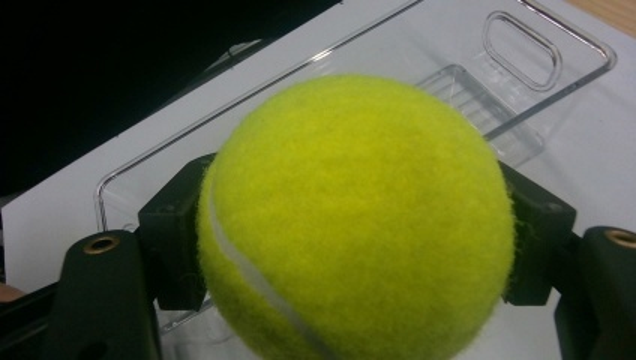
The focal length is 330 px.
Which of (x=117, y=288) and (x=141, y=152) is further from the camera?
(x=141, y=152)

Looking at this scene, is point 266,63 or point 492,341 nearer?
point 492,341

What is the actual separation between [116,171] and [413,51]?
23.5cm

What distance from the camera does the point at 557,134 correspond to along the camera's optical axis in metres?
0.213

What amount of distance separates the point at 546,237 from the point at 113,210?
20.2 centimetres

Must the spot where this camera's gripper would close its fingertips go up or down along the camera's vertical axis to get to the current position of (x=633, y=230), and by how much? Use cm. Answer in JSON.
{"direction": "down", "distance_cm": 2.1}

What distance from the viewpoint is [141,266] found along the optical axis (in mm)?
65

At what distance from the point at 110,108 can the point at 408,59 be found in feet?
3.448

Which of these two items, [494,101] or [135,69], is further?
[135,69]

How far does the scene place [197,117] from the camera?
0.973 ft

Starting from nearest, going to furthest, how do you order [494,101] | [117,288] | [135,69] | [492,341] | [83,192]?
[117,288] < [492,341] < [494,101] < [83,192] < [135,69]

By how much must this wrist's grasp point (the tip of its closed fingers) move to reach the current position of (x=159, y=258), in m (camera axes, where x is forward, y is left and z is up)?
(-0.039, 0.044, -0.011)

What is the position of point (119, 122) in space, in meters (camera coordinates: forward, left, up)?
(1.077, 0.658, 0.191)

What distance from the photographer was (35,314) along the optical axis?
0.063 m

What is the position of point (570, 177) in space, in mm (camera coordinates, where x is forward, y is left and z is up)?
(199, -156, 1)

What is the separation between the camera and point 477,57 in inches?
9.91

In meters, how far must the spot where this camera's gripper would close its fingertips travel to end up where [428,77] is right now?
0.184

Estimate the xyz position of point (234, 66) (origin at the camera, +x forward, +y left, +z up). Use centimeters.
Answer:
(31.5, 8.0, 10.9)

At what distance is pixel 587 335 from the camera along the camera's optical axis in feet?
0.206

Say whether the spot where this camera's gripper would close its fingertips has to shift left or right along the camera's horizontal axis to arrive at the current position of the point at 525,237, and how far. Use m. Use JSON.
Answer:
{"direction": "right", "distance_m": 0.038}

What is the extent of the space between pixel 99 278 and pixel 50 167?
138.9 cm

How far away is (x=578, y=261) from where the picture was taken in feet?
0.218

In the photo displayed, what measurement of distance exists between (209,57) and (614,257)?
1.198 metres

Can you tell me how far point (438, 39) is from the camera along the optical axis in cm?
26.9

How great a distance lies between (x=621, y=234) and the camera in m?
0.067

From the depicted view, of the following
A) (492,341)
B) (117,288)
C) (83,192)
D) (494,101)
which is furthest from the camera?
(83,192)

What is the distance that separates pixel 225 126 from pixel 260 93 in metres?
0.030
